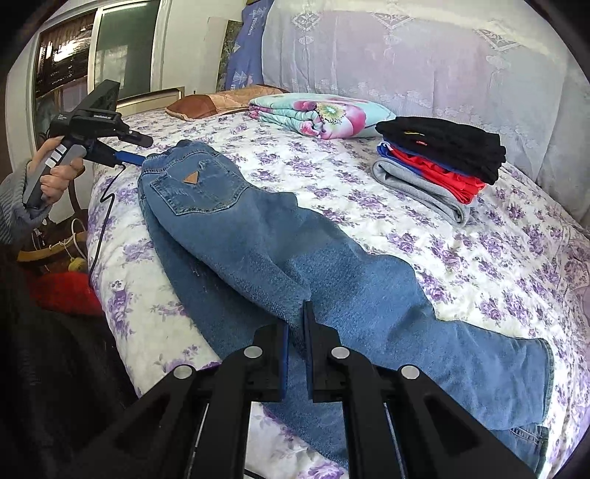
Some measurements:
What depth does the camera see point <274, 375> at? 6.9 cm
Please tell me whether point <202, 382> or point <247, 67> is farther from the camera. point <247, 67>
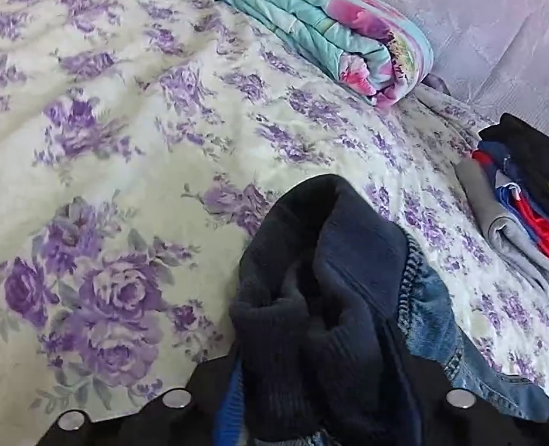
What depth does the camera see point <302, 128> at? 29.8 cm
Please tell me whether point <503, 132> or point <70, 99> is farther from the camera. point <503, 132>
